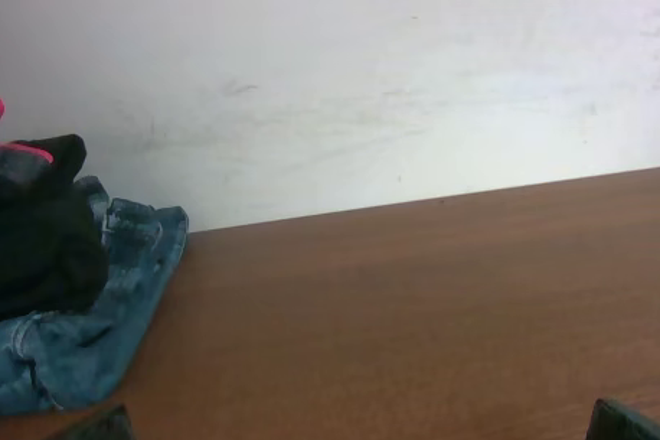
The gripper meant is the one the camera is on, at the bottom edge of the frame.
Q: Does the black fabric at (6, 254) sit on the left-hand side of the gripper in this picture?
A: Yes
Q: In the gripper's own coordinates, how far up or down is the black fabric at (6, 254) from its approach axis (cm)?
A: Down: 7.7 cm
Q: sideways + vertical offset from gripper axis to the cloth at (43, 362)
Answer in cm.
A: Left: 22.4 cm; down: 13.5 cm
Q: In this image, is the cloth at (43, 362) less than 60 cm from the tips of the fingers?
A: Yes
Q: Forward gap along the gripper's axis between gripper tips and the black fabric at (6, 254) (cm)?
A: 24.4 cm
